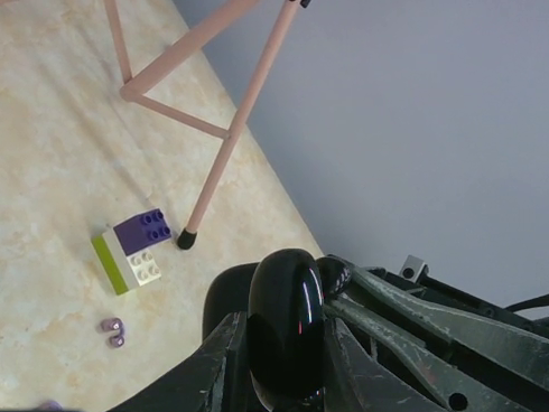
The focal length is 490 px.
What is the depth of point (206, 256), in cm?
63.5
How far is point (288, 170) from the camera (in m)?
0.887
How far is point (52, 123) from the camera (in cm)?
50.3
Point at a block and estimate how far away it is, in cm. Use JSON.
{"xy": [141, 231], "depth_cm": 45.8}
